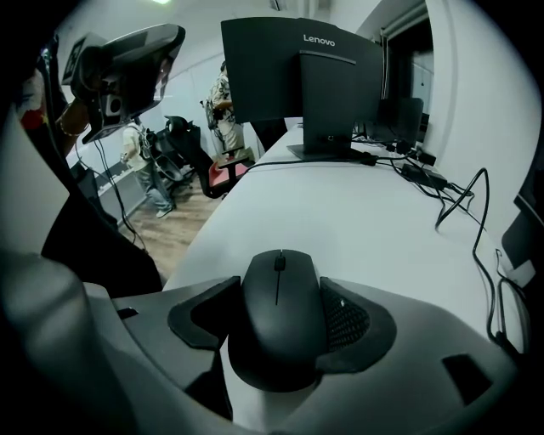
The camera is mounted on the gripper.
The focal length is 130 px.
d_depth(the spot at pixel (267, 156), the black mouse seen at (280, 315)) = 0.335 metres
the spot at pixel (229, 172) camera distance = 0.921 metres
